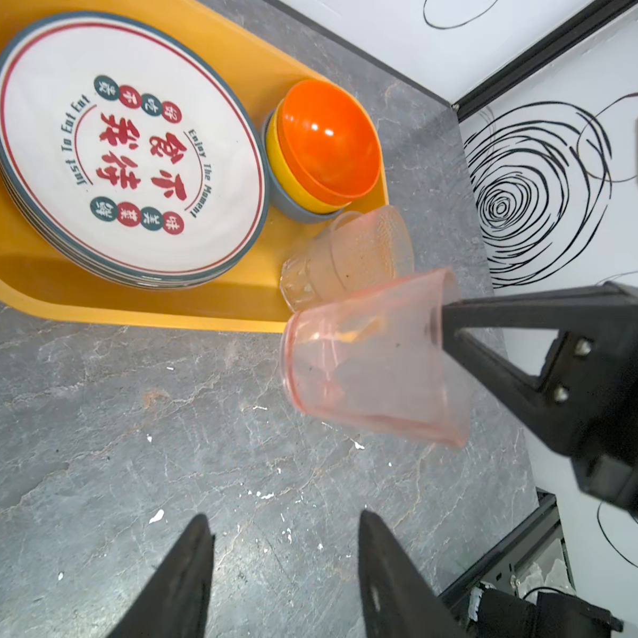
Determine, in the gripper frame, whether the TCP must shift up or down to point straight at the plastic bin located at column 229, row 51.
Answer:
Up.
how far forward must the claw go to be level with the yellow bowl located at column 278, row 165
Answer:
Around 29.1 centimeters.
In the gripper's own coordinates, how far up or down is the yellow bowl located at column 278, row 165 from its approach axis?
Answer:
Up 6.4 centimeters.
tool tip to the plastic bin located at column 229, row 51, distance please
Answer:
Around 36.4 centimeters.
